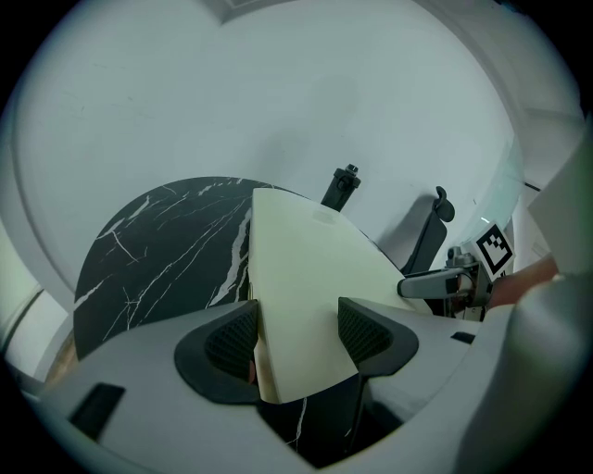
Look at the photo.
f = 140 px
[request] Q: distance between the spot at <259, 118> and the spot at <219, 268> in centimeters? Reply in plain English.
[reply] Estimated: 77.7 cm.
[request] At what distance from the camera does the spot at <349, 323> appear in centimeters? Reply in plain English.
[reply] The camera is 7.5 cm from the spot at <349, 323>.
[request] Tell me which of the spot at <177, 277> and the spot at <259, 118> is more distant from the lens. Reply in plain English.
[reply] The spot at <259, 118> is the more distant one.
[request] what depth is the spot at <426, 240> at
Report lengths in centimeters. Reply in plain English.
[reply] Around 53.6 cm.
[request] Report the point-to-point distance between the spot at <349, 323> and the spot at <426, 240>. Report lengths in centimeters. Reply in plain English.
[reply] Around 76.0 cm.
[request] How far away from the viewer does the spot at <178, 211> sit in centimeters? Reply in plain English.
[reply] It's 23.9 cm away.
[request] From the camera, how far is the spot at <172, 250> in centimeters? Reply in plain English.
[reply] 17.4 cm or so.
